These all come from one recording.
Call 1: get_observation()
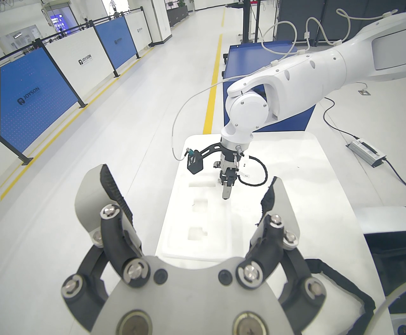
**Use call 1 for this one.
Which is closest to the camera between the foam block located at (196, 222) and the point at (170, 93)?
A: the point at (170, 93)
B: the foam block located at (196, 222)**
B

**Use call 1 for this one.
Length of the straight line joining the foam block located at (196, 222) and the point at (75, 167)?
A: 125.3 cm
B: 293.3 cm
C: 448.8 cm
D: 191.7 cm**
D

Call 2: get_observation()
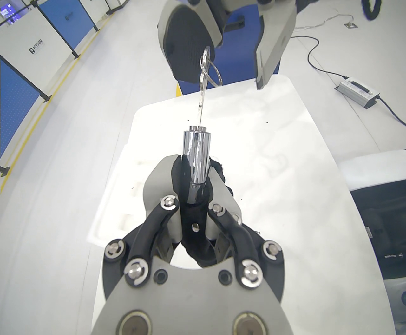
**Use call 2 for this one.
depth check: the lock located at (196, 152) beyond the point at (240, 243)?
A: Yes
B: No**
A

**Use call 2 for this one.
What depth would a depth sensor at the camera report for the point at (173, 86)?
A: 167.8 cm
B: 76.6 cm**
A

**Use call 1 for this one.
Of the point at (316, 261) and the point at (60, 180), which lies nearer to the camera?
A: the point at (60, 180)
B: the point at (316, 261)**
B

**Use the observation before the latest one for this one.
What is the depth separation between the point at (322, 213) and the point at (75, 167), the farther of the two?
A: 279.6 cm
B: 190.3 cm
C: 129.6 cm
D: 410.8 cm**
C

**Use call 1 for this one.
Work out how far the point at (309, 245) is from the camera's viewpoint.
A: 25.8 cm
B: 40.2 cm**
B

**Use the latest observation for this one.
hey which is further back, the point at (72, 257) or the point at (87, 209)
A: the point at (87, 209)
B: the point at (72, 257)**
A

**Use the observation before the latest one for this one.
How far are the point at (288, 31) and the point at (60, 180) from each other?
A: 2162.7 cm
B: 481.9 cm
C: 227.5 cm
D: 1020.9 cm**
B

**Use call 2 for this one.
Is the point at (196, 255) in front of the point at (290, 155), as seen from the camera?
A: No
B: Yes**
B

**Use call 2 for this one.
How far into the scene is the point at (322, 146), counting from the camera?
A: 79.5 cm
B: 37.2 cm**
B

